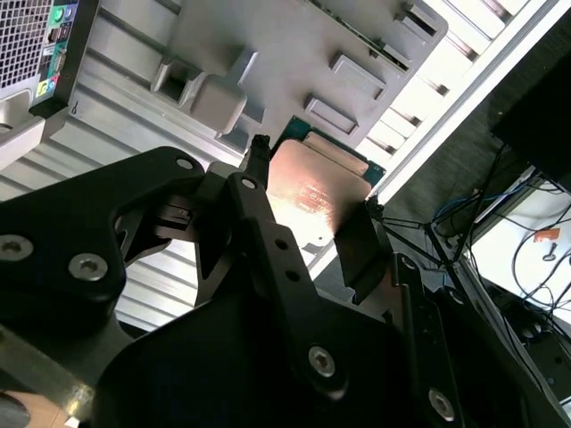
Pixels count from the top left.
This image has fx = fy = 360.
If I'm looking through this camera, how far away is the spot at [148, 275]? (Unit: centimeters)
I'd say 51.2 centimeters.

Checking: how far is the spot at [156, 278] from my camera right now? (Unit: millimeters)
516 millimeters from the camera.

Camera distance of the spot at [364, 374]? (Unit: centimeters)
Around 7.1 centimeters.

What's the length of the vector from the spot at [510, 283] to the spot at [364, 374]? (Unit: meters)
Looks like 1.737 meters.

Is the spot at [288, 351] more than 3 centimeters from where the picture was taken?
Yes

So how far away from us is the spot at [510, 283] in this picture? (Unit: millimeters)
Roughly 1497 millimeters from the viewpoint.

